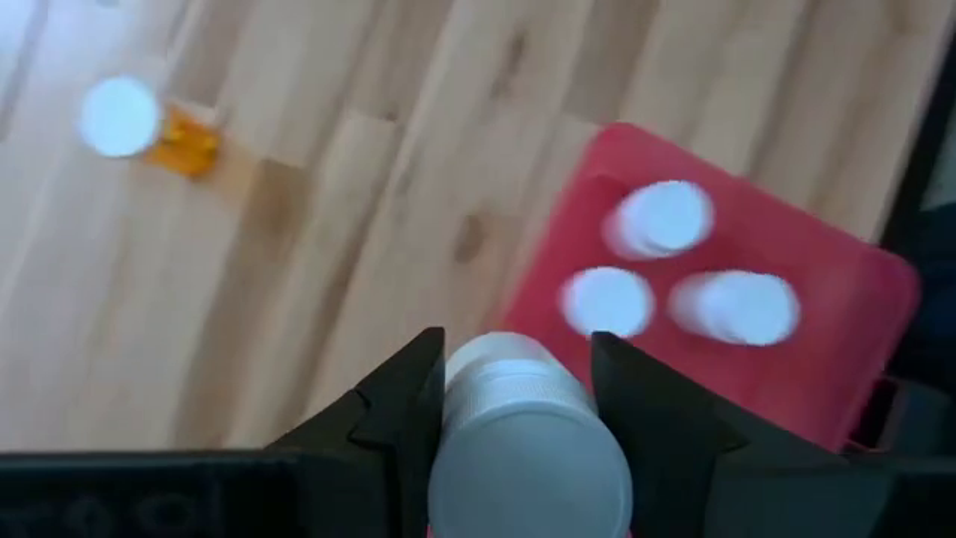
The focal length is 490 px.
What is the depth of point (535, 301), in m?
0.321
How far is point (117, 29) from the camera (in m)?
0.335
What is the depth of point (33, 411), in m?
0.326
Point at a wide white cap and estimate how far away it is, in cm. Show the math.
Pixel: (659, 224)
Opposite edges: (658, 183), (658, 256)
Size in pixels = 256 - 183 = 73 px
Actual size: about 3.8 cm
Distance from the camera = focal length * actual size / size in pixels = 490 * 3.8 / 73 = 25.5 cm
